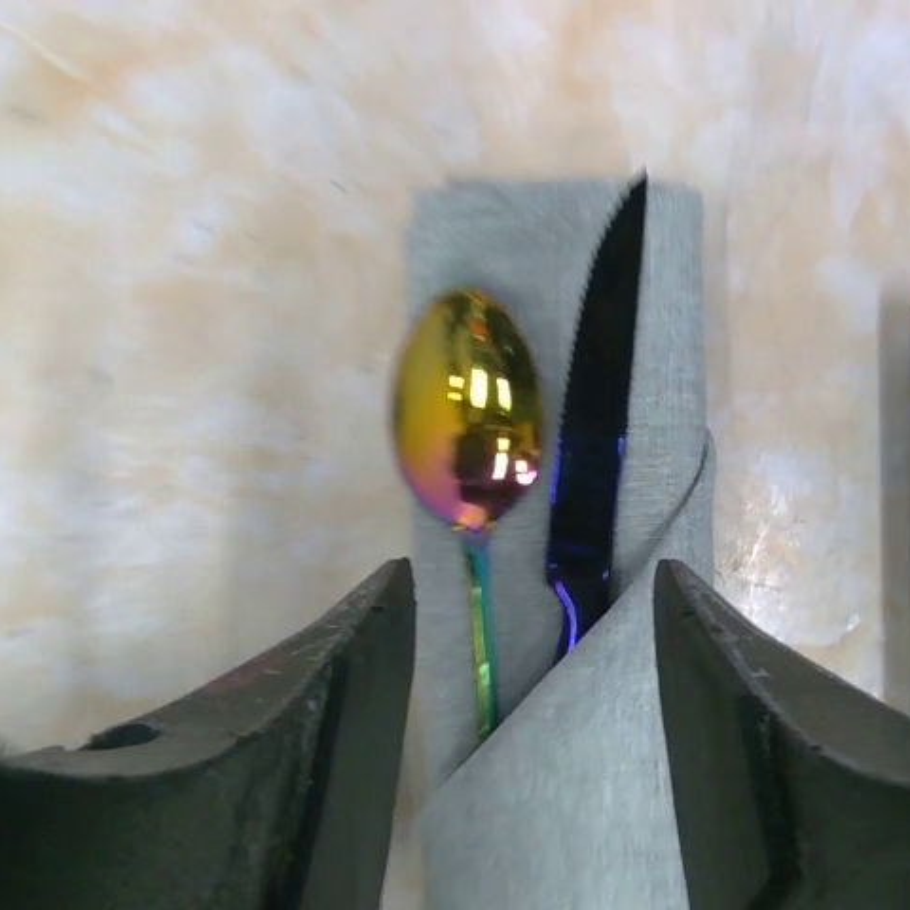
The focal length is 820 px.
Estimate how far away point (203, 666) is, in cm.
25.5
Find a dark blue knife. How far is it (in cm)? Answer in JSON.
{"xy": [605, 336], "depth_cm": 23.2}
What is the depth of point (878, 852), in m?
0.050
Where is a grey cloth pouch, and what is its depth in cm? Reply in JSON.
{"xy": [548, 810], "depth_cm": 22.6}
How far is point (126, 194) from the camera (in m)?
0.251
